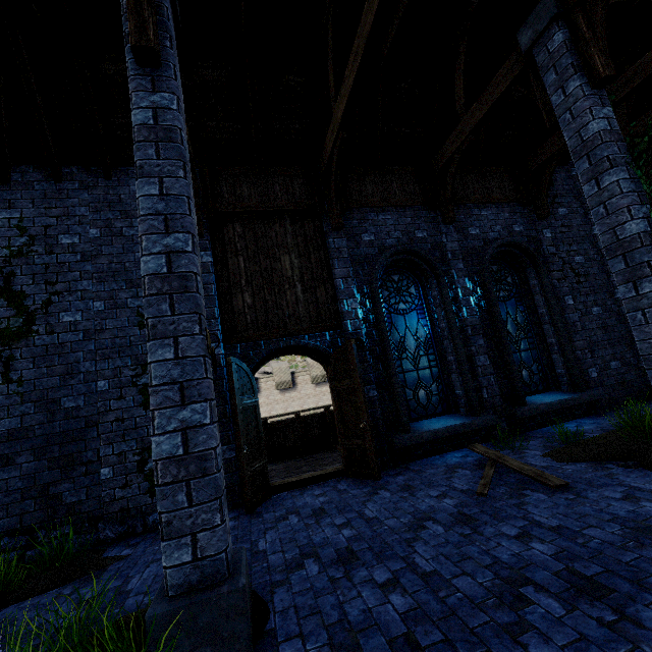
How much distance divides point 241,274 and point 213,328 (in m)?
1.34

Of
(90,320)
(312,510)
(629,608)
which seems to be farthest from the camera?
(90,320)

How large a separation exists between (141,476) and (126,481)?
23cm

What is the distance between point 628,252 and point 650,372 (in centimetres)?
164

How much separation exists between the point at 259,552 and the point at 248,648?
5.55ft

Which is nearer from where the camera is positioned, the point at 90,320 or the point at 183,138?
the point at 183,138

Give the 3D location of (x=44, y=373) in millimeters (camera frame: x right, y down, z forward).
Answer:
(-4945, 832, 5723)

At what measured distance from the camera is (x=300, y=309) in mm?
7102

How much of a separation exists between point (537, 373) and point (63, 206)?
11.4 m

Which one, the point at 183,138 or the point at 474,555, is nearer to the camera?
the point at 474,555

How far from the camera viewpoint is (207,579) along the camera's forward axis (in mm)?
2516

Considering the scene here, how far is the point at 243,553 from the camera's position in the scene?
2975mm

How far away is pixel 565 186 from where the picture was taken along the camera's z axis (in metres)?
9.71

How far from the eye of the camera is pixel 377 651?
2.25 meters

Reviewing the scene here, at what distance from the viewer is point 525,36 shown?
5.38 metres

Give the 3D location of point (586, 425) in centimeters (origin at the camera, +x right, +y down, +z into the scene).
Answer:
(579, 221, 725)

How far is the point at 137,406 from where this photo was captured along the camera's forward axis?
5926 mm

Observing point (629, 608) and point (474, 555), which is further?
point (474, 555)

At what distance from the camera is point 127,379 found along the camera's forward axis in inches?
236

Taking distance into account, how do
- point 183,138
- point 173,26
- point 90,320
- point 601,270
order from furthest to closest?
point 601,270 > point 90,320 > point 173,26 > point 183,138

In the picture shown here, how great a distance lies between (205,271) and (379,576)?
5828mm

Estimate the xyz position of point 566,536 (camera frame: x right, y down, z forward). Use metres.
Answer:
(2.36, 2.06, 3.19)

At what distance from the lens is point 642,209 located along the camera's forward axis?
14.5 feet
